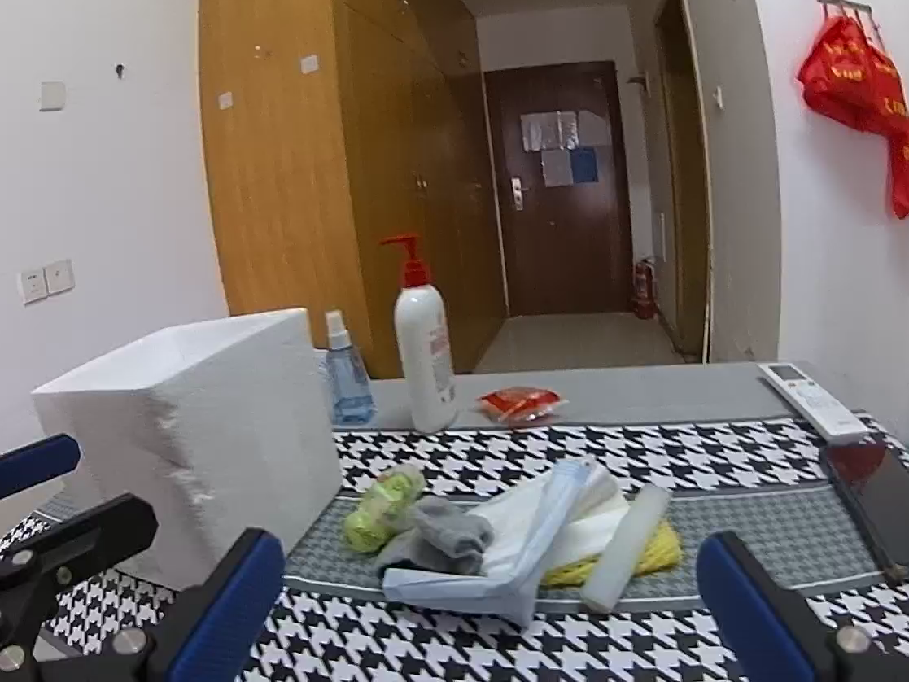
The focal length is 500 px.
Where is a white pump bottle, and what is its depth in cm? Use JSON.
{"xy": [426, 365], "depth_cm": 48.5}
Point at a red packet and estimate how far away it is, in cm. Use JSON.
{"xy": [519, 404], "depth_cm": 49.9}
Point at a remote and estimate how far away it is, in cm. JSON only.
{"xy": [810, 398], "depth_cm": 43.3}
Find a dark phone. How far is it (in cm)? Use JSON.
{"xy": [892, 512], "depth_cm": 26.3}
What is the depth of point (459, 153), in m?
2.740
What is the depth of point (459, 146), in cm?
274.5
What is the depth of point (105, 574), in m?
0.307
